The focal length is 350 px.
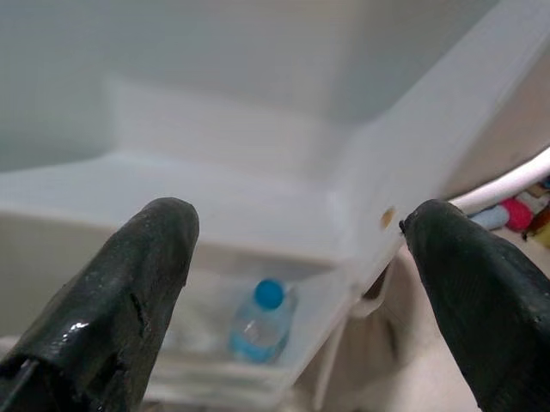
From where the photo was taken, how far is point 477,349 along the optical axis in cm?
6.9

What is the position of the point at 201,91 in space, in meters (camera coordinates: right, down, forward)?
(-0.045, -0.070, 0.214)

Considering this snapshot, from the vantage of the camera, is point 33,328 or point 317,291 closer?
point 33,328

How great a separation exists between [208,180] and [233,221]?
0.039 metres

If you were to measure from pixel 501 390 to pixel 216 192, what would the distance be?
0.662 feet

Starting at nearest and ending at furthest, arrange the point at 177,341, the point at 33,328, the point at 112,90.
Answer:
the point at 33,328, the point at 112,90, the point at 177,341

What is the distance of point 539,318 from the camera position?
0.182ft

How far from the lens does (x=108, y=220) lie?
21.2 cm

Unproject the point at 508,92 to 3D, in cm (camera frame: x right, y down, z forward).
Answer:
(8.7, -4.1, 12.5)

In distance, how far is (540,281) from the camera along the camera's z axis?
6.2 cm

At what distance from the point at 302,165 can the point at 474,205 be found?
6.44 inches

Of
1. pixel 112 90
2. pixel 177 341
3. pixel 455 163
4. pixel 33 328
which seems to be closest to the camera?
pixel 33 328

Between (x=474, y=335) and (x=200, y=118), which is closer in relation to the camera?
(x=474, y=335)

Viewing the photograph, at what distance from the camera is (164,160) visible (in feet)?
0.805

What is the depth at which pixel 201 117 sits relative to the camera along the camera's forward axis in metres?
0.226

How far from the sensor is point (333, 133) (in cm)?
22.8

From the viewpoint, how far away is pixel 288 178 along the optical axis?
25.6cm

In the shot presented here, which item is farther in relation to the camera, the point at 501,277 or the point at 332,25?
the point at 332,25

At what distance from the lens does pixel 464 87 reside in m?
0.140

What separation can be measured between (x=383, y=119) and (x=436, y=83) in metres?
0.043

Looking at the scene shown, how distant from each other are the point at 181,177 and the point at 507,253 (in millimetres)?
211

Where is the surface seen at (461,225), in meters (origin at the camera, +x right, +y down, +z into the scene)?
(0.044, 0.005, 0.080)

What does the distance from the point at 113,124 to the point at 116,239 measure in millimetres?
187
